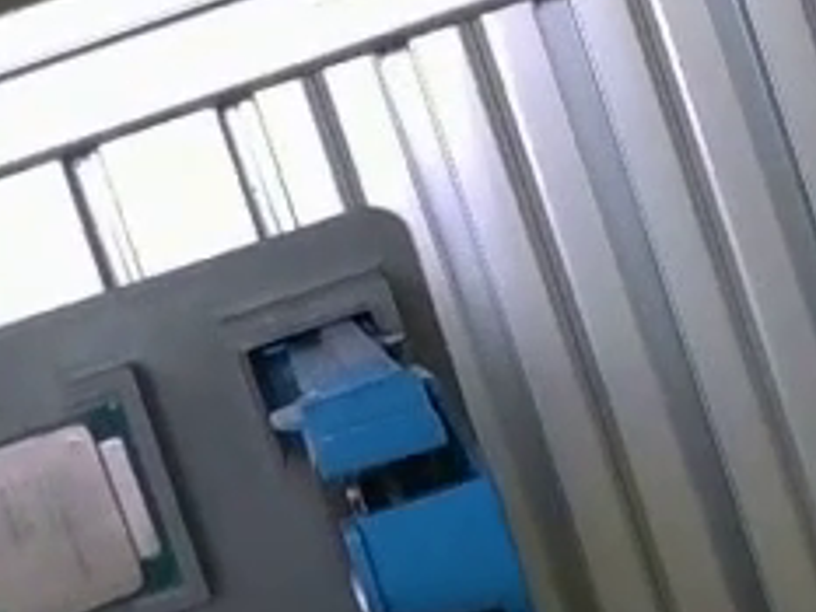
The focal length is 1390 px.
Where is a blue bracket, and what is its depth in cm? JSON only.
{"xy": [429, 543], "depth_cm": 18.4}
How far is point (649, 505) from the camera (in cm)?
34.1
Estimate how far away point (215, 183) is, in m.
0.343
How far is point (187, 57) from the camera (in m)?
0.340
